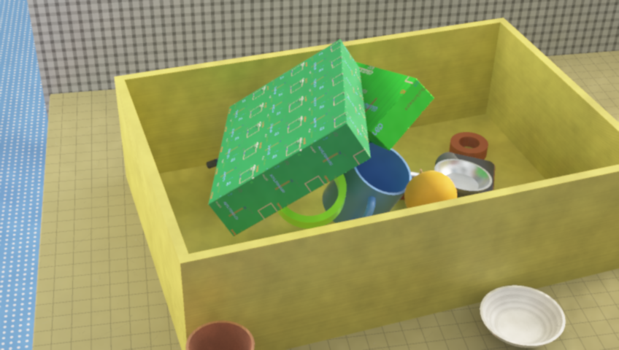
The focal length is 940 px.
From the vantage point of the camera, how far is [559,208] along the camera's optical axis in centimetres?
113.4

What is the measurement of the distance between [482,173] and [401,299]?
0.23m

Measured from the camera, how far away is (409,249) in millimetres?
1087

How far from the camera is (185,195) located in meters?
1.35

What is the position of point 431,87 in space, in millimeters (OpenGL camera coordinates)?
(191, 136, -1468)

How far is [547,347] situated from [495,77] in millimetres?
509

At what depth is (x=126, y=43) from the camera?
1536 mm

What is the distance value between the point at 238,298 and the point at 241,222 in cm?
9.1

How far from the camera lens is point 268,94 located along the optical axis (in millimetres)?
1270

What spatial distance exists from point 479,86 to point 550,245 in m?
0.40

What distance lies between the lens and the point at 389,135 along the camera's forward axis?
118.2 centimetres

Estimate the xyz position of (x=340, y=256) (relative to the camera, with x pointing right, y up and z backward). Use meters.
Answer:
(0.035, -0.092, -1.056)

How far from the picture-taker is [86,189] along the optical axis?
1.36 metres

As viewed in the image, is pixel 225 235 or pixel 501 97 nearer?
pixel 225 235

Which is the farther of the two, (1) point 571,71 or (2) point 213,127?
(1) point 571,71

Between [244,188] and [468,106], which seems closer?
[244,188]

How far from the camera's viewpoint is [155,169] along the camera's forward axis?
43.90 inches
